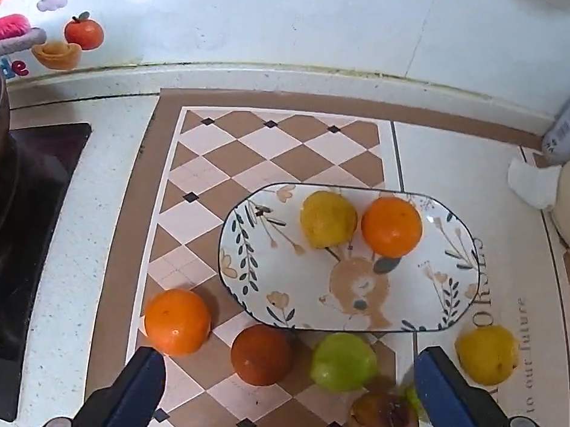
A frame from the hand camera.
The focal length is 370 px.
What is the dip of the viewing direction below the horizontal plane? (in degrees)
60
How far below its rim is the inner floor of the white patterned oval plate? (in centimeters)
2
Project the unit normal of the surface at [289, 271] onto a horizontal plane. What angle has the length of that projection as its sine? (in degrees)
0
